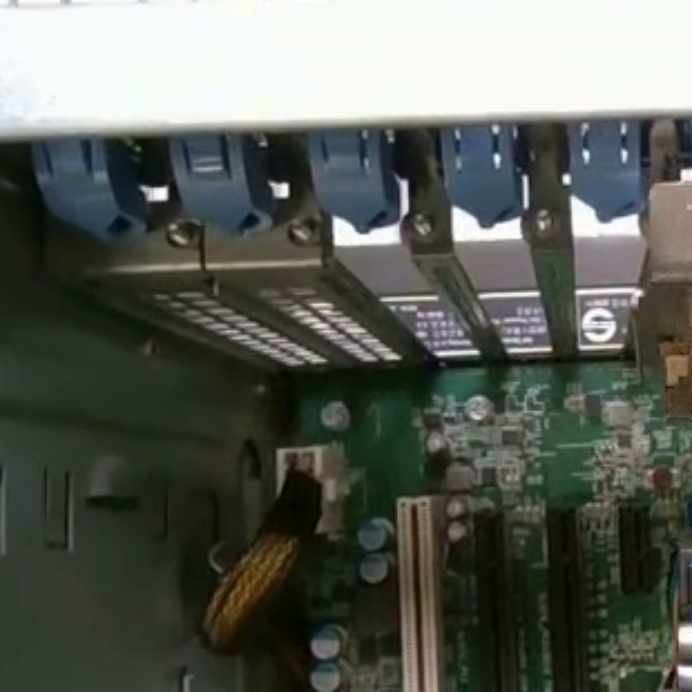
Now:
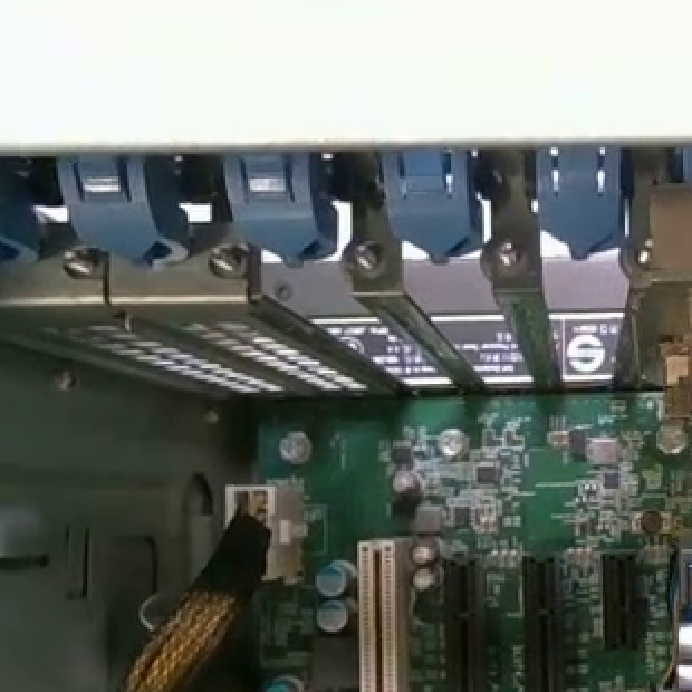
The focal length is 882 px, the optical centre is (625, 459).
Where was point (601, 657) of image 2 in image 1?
[619, 602]
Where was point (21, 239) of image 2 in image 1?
[135, 214]
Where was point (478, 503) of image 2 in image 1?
[503, 463]
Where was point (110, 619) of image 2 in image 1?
[185, 562]
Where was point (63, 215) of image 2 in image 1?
[164, 194]
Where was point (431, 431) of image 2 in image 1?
[459, 399]
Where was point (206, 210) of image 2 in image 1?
[285, 188]
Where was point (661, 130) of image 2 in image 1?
[674, 104]
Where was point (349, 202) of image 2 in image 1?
[407, 179]
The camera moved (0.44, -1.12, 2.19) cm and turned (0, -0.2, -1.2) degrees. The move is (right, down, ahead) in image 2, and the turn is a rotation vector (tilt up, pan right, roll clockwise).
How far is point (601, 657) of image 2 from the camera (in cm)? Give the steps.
In image 1: (619, 602)
Lens distortion: small
Corrected for the turn = (619, 602) rotated by (0, 0.2, 1.2) degrees = (619, 602)
Parallax in y = 602 - 657 = -55 px
Pixels from centre = 602 - 459 = 143 px
Depth = (focal length * move down - pixels from centre * move ahead) / parallax = (882 * (-1.12) - 143 * 2.19) / (-55) = (-987.84 - 313.17) / (-55) = -1301.01 / (-55) = 23.7 cm
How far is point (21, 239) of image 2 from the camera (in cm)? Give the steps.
In image 1: (135, 214)
Lens distortion: too large to triangulate
Depth by eye ≈ 11.7 cm
